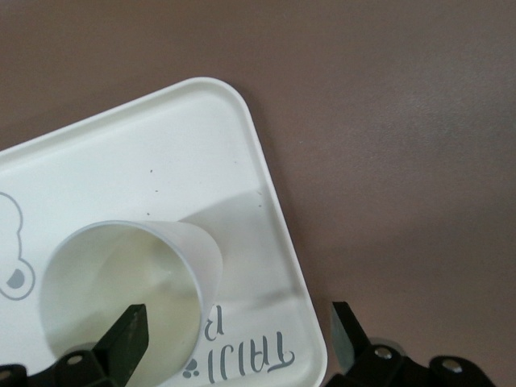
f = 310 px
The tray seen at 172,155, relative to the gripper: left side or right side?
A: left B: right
A
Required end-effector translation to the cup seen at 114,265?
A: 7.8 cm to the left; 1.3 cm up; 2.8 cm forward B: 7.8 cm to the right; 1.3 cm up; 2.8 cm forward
A
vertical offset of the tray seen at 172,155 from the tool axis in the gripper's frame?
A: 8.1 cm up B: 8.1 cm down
A
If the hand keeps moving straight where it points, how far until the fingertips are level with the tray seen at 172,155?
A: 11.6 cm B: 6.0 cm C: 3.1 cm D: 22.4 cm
B
